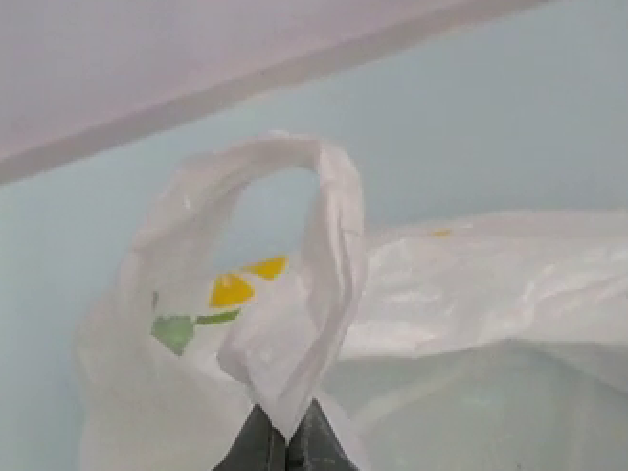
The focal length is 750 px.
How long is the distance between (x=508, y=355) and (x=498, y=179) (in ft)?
0.413

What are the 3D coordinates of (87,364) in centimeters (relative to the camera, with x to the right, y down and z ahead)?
(-14.3, 8.0, 47.0)

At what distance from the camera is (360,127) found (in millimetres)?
537

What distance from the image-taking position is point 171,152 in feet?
1.806

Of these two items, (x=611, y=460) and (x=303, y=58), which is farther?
(x=303, y=58)

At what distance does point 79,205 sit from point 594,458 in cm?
37.3

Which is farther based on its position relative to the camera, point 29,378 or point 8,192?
point 8,192

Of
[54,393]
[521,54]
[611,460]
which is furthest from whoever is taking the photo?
[521,54]

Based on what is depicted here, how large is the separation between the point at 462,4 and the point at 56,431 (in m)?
0.417

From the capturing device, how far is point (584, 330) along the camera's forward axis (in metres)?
0.418

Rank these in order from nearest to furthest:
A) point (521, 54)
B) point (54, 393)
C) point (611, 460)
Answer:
point (611, 460), point (54, 393), point (521, 54)

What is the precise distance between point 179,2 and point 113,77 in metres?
0.075

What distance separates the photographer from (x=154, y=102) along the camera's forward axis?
1.889 ft

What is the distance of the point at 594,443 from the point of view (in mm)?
412

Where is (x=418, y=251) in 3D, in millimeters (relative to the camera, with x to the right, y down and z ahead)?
(60, 9, 449)

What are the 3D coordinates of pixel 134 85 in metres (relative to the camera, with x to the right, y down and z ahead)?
(-0.128, -0.107, 0.556)

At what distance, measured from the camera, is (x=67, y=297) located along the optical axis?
0.507 metres

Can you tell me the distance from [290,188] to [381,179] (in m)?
0.062

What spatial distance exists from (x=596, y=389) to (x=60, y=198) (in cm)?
37.7

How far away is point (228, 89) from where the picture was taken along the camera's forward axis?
1.879 feet

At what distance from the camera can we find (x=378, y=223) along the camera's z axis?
499mm

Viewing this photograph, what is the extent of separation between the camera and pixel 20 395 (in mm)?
478
